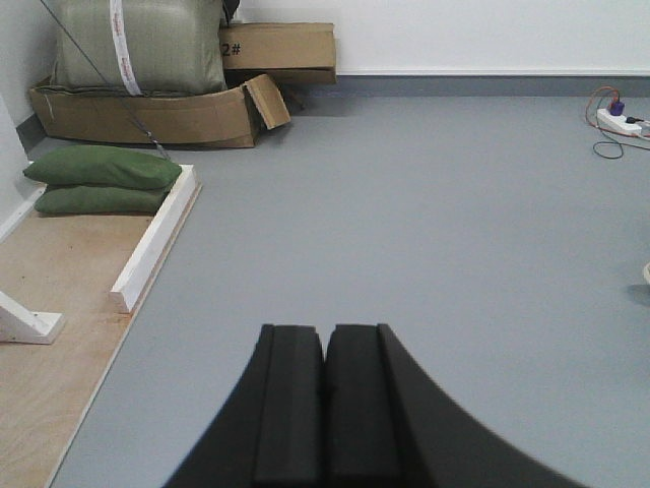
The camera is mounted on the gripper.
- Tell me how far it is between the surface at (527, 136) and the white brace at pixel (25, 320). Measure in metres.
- about 1.94 meters
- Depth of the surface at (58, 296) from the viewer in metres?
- about 1.42 meters
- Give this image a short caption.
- Gripper above an open grey floor
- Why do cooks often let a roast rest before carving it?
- Resting helps the meat hold on to its juices, so less runs out when it is carved.
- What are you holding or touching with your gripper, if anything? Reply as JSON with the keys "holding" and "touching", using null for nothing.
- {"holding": null, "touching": null}
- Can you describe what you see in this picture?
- My dark gripper points out over a mostly bare grey floor, with green sacks, cardboard boxes and a wooden board with white pieces on the left, and a white power strip with cables near the far right.
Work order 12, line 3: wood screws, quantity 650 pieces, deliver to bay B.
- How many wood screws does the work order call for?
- The work order calls for 650 pieces.
